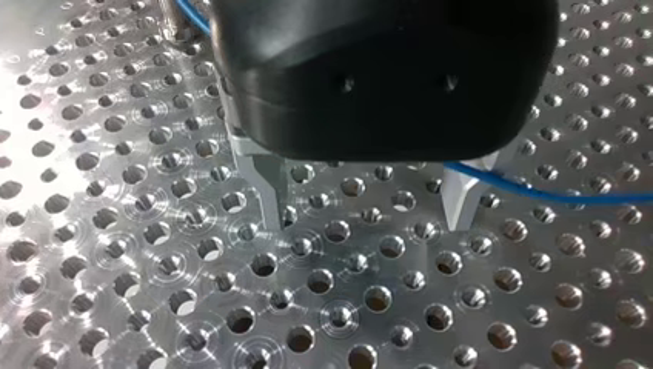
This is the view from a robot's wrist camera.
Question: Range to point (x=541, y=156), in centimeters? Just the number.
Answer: 19

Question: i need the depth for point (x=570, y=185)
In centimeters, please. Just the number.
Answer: 18

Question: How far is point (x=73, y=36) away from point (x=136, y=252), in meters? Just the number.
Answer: 0.12

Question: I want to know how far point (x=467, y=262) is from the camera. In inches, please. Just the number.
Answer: 6

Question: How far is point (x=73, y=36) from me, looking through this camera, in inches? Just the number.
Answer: 9

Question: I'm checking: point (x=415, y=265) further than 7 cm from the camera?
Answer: yes

